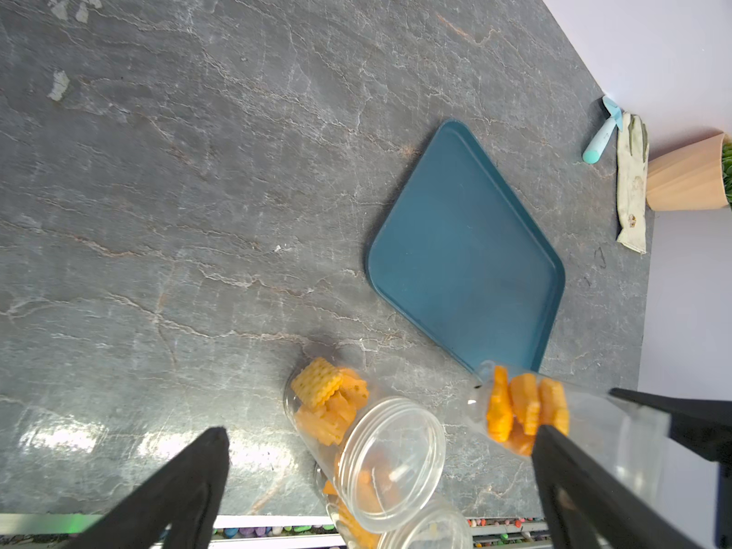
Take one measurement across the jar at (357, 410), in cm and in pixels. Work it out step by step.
Physical size ≈ 11.5 cm
Endpoints: (323, 358), (421, 507)
Size in the image = √((421 − 323)² + (507 − 358)²) = 178 px
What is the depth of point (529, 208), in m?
0.442
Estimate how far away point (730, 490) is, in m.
0.180
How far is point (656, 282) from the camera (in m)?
0.681
